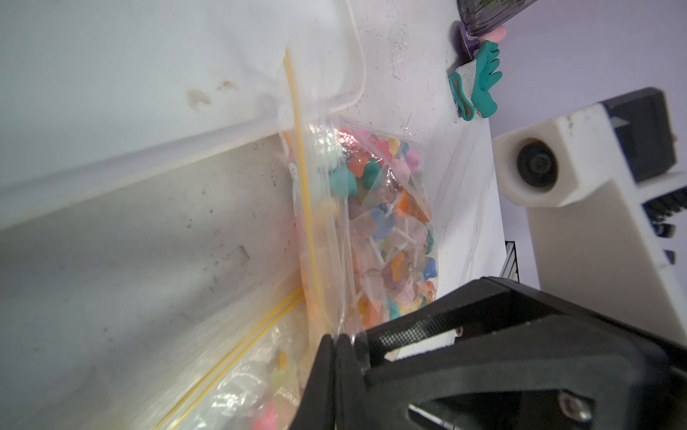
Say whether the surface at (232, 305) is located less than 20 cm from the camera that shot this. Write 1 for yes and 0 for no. 1
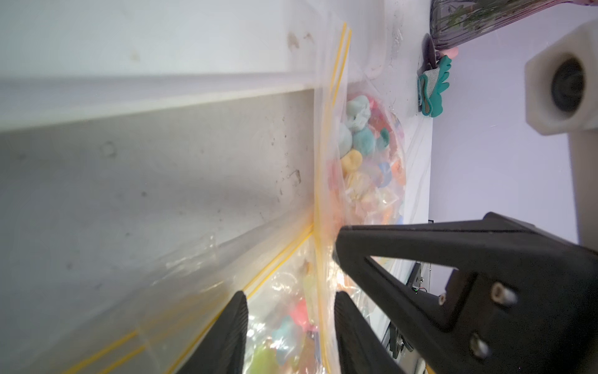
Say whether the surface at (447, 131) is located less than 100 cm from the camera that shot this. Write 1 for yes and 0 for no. 1
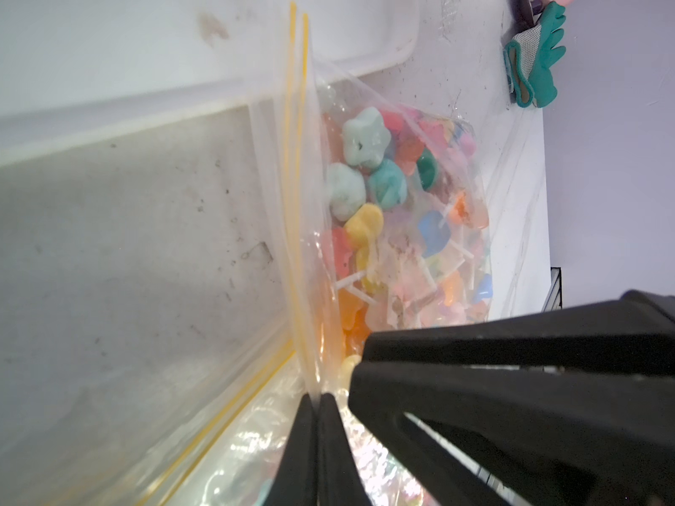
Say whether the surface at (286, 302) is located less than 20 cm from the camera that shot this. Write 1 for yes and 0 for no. 1
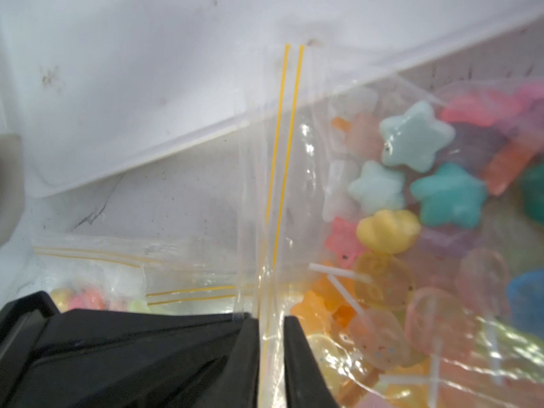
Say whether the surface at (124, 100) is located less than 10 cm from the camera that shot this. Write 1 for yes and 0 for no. 0
